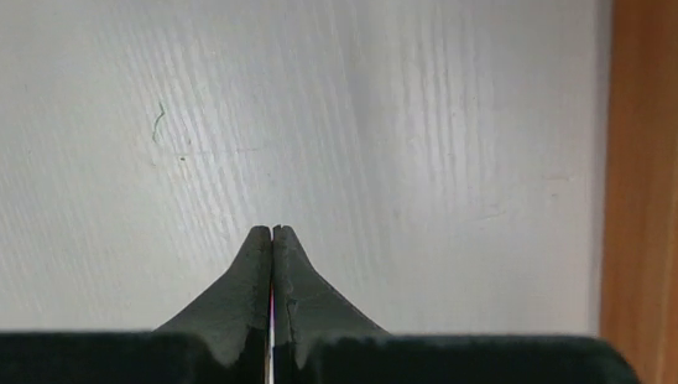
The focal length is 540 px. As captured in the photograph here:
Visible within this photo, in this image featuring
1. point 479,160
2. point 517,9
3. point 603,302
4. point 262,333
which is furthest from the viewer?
point 603,302

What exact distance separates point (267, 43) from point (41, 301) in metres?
0.172

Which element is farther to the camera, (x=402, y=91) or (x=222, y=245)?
(x=222, y=245)

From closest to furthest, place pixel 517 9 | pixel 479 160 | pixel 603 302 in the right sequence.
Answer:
pixel 517 9 < pixel 479 160 < pixel 603 302

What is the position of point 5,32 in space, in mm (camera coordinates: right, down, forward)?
(-134, -64, 198)

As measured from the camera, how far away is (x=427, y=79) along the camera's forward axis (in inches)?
7.98

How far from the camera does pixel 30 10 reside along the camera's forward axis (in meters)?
0.194

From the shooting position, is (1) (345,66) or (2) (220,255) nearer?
(1) (345,66)

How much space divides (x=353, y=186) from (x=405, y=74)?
0.049m

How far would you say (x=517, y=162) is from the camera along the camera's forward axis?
0.706 feet

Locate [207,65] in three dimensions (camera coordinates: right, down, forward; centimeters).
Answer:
(-5.1, -4.9, 20.2)

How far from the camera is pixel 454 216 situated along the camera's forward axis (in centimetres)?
22.5

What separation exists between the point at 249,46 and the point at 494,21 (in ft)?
0.291

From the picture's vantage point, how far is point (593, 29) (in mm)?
194

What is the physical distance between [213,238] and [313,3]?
109 millimetres

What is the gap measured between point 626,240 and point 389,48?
0.358 feet

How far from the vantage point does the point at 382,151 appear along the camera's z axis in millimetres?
215

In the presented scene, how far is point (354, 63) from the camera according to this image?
20.1cm

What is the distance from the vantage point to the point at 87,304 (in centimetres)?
25.1

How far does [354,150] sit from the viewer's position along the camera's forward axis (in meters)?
0.215

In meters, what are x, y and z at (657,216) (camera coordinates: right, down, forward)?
(0.099, 0.007, 0.179)

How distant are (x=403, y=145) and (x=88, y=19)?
5.22 inches

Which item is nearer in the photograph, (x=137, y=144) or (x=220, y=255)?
(x=137, y=144)
